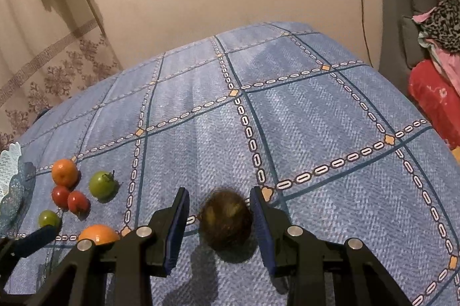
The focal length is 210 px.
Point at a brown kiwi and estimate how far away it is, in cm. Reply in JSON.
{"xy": [225, 220], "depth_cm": 9.7}
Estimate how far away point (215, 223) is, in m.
0.101
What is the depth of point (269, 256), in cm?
6.7
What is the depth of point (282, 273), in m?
0.060
